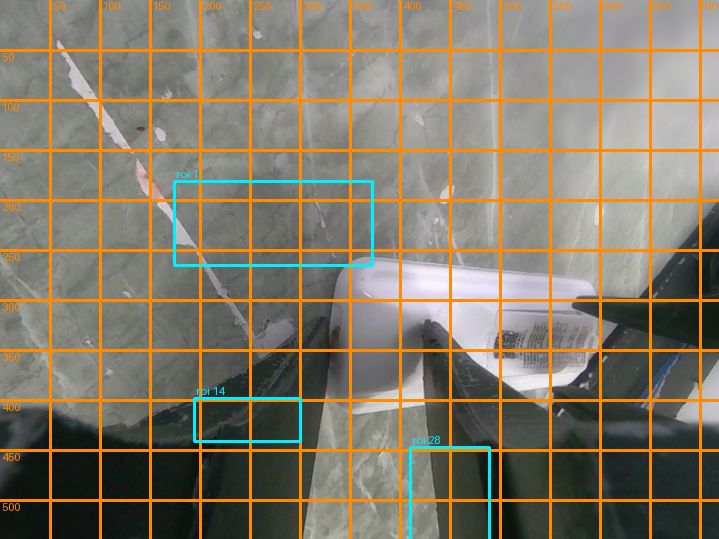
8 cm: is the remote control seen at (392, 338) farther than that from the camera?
Yes

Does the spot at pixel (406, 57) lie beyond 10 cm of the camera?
Yes

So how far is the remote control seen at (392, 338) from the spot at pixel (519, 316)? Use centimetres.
Around 5.4 cm.

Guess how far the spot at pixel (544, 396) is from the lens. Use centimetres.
About 23.5 cm from the camera.

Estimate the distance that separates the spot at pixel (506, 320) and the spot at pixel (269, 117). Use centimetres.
About 10.4 cm.

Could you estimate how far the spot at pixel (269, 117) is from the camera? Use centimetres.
I'd say 13.3 cm.

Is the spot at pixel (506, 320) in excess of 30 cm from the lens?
No

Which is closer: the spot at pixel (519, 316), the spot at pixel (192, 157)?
That would be the spot at pixel (192, 157).

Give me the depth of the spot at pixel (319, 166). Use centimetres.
Roughly 14.4 cm.

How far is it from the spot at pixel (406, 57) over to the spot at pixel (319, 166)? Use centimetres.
4.7 cm or so.

